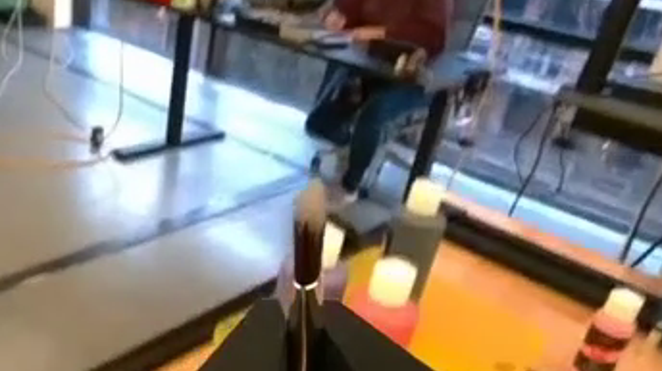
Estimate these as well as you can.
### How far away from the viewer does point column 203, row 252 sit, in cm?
236.6 centimetres

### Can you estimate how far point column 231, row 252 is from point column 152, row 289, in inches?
17.0 inches

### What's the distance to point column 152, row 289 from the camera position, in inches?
80.9 inches

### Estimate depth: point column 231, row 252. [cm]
242.0 centimetres

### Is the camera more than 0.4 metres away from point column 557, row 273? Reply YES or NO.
YES

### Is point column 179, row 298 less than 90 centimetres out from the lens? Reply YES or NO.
NO

